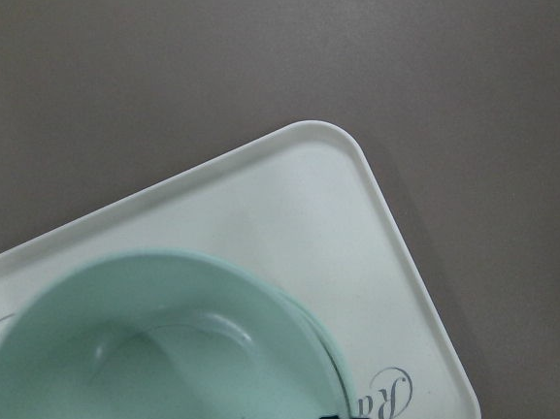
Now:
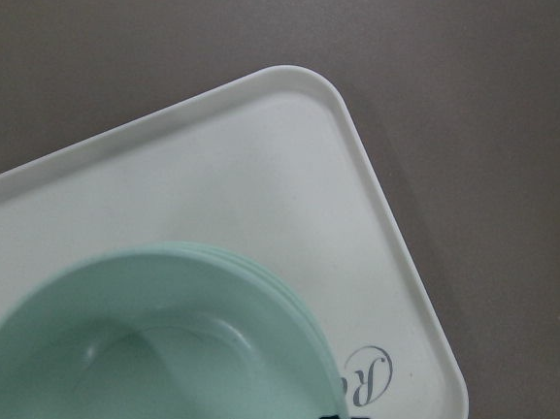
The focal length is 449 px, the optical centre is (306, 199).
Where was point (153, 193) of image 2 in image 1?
[198, 235]
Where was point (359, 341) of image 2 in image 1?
[382, 363]
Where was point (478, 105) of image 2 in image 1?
[484, 148]
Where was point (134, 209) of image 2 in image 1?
[181, 250]
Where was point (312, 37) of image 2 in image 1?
[332, 91]
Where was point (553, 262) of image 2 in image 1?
[556, 289]
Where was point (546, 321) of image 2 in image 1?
[551, 343]
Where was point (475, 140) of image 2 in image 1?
[481, 179]
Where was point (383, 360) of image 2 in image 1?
[404, 379]
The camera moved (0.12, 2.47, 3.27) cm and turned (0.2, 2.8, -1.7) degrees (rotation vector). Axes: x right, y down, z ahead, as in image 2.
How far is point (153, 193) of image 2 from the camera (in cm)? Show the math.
Same point in image 1: (198, 235)
Lens distortion: small
Corrected for the turn = (198, 235) rotated by (-0.2, -2.8, 1.7) degrees = (173, 233)
Parallax in y = 233 - 193 = 40 px
Pixels from centre = 233 - 199 = 34 px
Depth = (focal length * move down - pixels from centre * move ahead) / parallax = (449 * 2.47 - 34 * 3.27) / 40 = (1109.03 - 111.18) / 40 = 997.85 / 40 = 24.9 cm
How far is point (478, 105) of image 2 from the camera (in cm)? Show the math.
Same point in image 1: (484, 148)
Lens distortion: small
Corrected for the turn = (484, 148) rotated by (-0.2, -2.8, 1.7) degrees = (460, 155)
Parallax in y = 155 - 105 = 50 px
Pixels from centre = 155 - 199 = -44 px
Depth = (focal length * move down - pixels from centre * move ahead) / parallax = (449 * 2.47 - (-44) * 3.27) / 50 = (1109.03 - (-143.88)) / 50 = 1252.91 / 50 = 25.1 cm
